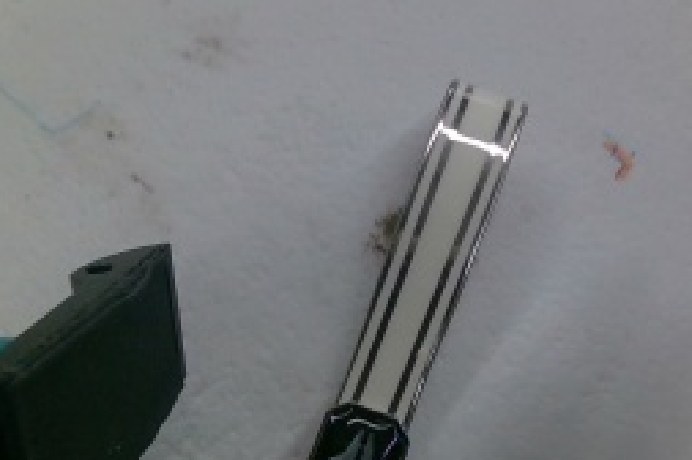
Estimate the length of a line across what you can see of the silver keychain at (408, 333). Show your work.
Physical size ≈ 1.6 cm
Endpoints: (366, 318), (439, 344)
Size in pixels = √((439 − 366)² + (344 − 318)²) = 77 px
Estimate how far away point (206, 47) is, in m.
0.15
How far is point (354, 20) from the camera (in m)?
0.16
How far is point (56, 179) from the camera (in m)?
0.14
